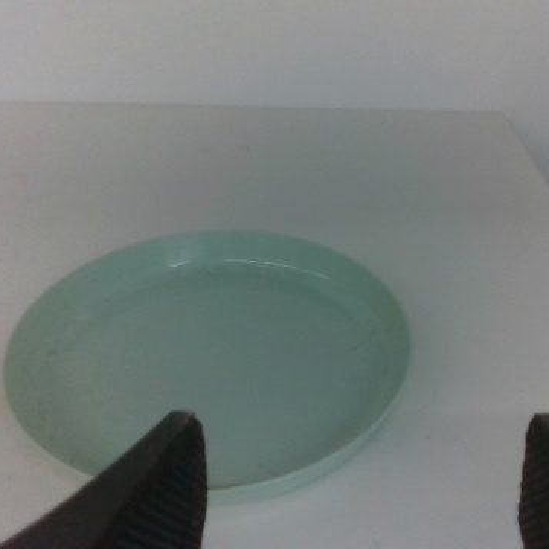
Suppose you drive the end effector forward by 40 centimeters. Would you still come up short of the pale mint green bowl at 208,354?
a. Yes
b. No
b
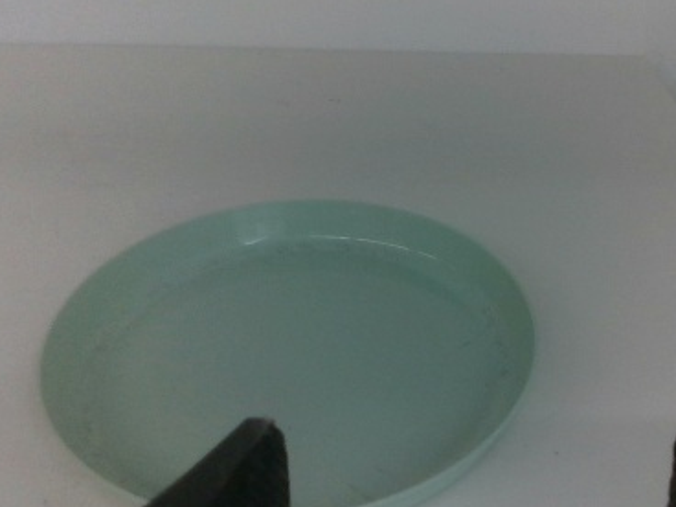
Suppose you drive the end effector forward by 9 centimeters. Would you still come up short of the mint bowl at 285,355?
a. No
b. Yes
b
